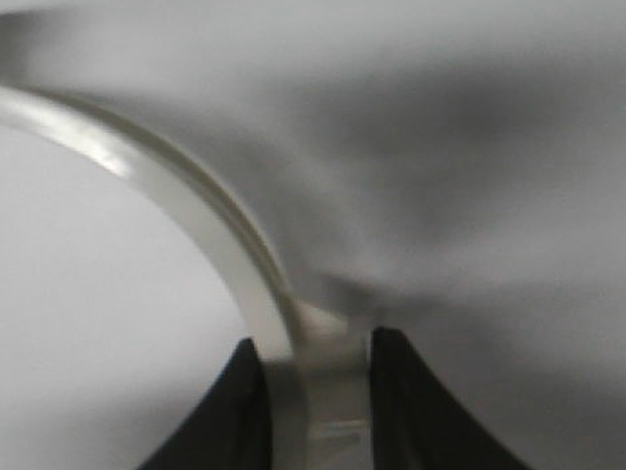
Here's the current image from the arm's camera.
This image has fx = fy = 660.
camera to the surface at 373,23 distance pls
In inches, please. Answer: Approx. 5.3 inches
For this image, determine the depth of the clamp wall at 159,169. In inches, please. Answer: Approx. 4.1 inches
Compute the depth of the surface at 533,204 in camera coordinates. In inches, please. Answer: Approx. 5.4 inches
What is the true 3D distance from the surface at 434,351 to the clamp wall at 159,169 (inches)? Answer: Approx. 2.8 inches
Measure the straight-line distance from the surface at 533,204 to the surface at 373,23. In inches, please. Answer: Approx. 2.0 inches
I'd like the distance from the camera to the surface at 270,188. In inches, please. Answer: Approx. 5.4 inches
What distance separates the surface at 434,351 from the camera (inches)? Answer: Approx. 5.5 inches
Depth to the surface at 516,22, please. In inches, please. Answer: Approx. 5.2 inches
